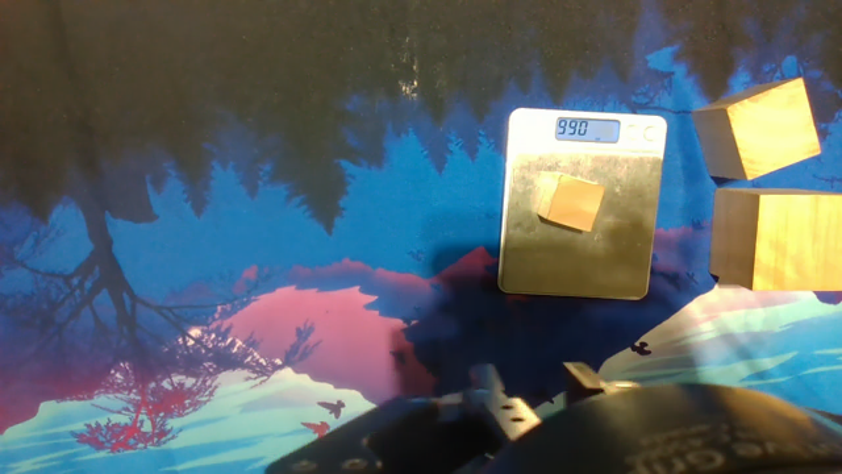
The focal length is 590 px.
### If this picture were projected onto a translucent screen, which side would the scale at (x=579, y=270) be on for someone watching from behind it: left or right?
left

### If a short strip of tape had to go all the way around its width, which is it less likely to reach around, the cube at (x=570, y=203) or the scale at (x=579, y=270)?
the scale

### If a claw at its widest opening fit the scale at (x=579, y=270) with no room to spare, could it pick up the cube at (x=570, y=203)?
yes

